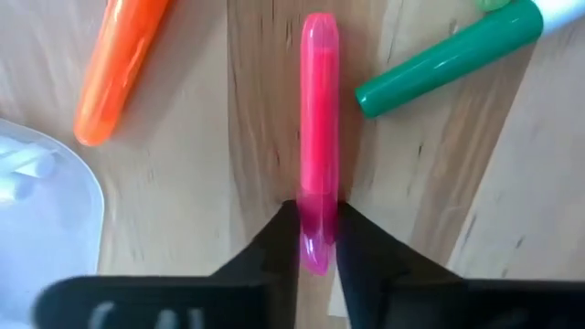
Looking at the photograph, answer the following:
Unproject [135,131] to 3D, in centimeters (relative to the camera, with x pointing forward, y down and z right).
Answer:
(9.6, -1.2, -5.2)

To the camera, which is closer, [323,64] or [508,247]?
[323,64]

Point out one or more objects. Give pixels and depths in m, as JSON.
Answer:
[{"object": "orange marker", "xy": [116, 68], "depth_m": 0.084}, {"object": "green marker", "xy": [449, 56], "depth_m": 0.075}, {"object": "pink marker", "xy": [319, 119], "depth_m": 0.083}]

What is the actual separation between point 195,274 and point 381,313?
0.09 m

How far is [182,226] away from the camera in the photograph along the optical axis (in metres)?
0.11

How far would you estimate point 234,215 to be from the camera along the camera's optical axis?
0.11m

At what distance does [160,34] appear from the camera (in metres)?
0.08

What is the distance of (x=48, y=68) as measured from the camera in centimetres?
8.8

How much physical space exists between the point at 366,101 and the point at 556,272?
0.11m

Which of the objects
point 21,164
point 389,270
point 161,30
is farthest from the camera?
point 21,164

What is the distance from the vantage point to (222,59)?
0.279 ft

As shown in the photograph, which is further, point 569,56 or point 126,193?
point 126,193

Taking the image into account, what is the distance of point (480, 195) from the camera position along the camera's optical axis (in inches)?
3.94

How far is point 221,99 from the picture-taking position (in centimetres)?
9.0

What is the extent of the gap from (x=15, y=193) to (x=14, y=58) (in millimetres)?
50

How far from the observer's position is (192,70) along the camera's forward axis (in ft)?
0.28

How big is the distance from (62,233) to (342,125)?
11.5cm

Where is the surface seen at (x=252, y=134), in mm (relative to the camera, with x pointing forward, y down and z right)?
(94, -10, -13)
